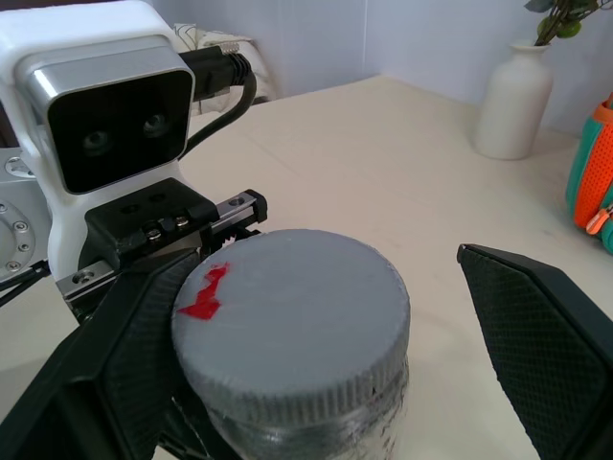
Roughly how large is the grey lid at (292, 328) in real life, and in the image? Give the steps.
Real size: about 4.5 cm
Edges: (172, 328), (408, 328)
Apparent size = 408 - 172 = 236 px
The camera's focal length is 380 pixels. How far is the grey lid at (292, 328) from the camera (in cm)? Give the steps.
Distance from the camera = focal length * real size / apparent size = 380 * 4.5 / 236 = 7.2 cm
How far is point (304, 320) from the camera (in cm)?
7.2
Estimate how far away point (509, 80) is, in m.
0.453
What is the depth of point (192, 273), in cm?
8.9
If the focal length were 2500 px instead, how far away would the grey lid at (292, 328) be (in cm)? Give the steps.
Distance from the camera = focal length * real size / apparent size = 2500 * 4.5 / 236 = 47.7 cm
